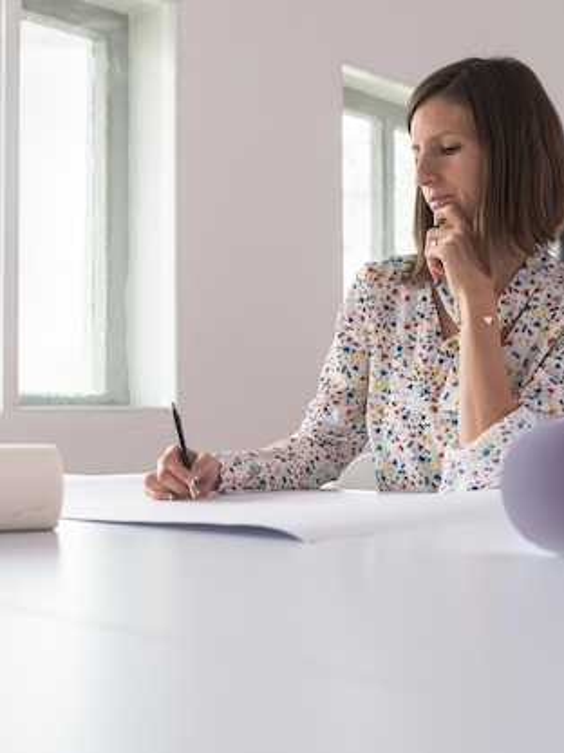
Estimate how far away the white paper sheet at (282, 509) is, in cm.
84.3
